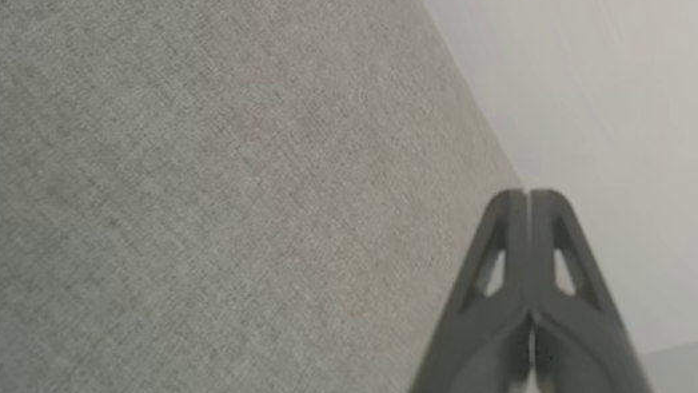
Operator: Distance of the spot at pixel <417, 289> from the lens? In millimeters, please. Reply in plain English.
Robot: The camera sees the spot at pixel <417, 289> at a depth of 296 millimeters.
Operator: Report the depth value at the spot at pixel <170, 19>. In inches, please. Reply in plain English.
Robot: The distance between the lens and the spot at pixel <170, 19> is 9.1 inches.
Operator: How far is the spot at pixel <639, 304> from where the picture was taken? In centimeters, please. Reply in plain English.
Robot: Looking through the camera, the spot at pixel <639, 304> is about 77.3 centimeters away.
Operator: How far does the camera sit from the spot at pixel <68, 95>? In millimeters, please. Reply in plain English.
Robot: From the lens, the spot at pixel <68, 95> is about 197 millimeters away.
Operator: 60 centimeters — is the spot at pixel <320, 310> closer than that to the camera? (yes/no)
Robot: yes
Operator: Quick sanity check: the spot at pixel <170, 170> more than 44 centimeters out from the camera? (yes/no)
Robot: no
